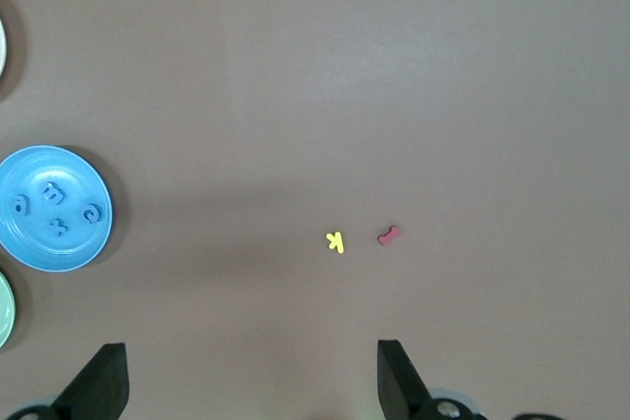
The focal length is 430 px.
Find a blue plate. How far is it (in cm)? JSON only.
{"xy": [50, 203], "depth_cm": 66.4}
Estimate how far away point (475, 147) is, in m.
0.620
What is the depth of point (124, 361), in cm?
14.8
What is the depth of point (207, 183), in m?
0.652
